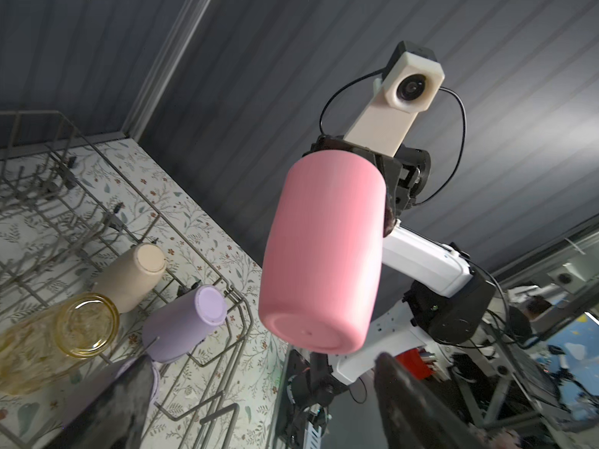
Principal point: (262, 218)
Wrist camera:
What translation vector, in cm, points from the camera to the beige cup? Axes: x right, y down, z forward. (-18.7, 7.0, 37.2)
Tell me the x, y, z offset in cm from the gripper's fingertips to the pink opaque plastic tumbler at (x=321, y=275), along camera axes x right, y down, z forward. (3.0, -2.5, 3.6)
